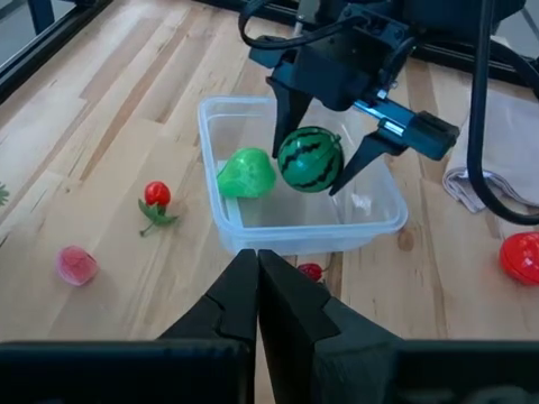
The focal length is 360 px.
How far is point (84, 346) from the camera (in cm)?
3.5
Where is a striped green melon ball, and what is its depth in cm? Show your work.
Location: (310, 157)
Edge pixels: (310, 127), (310, 192)
Size in the image = 192 - 127 = 65 px
True size: about 5.8 cm
Depth = focal length * true size / size in the image = 360 * 5.8 / 65 = 32.1 cm
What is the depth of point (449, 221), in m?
0.402
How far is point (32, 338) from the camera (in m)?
0.267
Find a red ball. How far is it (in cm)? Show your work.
Location: (535, 254)
Edge pixels: (536, 231), (536, 285)
Size in the image = 285 - 231 = 54 px
True size: about 5.2 cm
Depth = focal length * true size / size in the image = 360 * 5.2 / 54 = 34.7 cm
